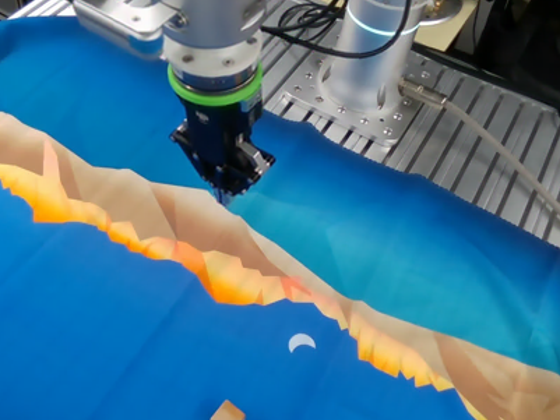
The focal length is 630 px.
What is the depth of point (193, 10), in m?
0.495
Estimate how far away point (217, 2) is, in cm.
49.0
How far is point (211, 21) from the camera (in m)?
0.503
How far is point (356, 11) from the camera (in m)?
1.023
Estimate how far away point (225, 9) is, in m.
0.497
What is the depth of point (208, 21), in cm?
50.3
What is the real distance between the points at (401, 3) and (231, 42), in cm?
53.9
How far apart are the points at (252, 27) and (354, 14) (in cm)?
55.4
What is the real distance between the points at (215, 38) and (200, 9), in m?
0.030
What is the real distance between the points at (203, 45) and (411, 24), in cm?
59.4
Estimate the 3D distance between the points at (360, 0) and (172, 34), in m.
0.562
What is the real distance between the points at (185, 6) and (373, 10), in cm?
57.3
